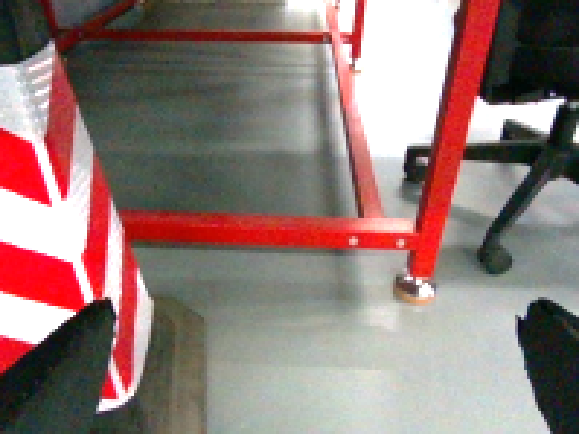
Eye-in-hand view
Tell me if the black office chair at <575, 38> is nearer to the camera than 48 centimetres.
no

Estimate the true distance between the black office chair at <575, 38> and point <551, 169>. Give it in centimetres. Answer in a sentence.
From the black office chair at <575, 38> to point <551, 169> it is 32.2 centimetres.

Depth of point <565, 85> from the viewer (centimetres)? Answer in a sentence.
From where the picture was taken, point <565, 85> is about 87.8 centimetres away.

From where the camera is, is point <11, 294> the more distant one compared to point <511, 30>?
no

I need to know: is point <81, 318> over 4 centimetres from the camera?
yes

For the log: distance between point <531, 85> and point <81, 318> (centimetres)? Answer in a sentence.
Measured point to point, point <531, 85> and point <81, 318> are 101.6 centimetres apart.

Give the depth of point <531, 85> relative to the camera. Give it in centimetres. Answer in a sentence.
The picture puts point <531, 85> at a depth of 94.4 centimetres.

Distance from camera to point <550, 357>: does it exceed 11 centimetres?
no

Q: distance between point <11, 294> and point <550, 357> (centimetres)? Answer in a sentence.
The distance separating point <11, 294> and point <550, 357> is roughly 56.0 centimetres.

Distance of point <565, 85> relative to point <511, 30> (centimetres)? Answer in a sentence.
The vector from point <511, 30> to point <565, 85> has a length of 13.2 centimetres.

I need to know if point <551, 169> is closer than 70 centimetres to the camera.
no

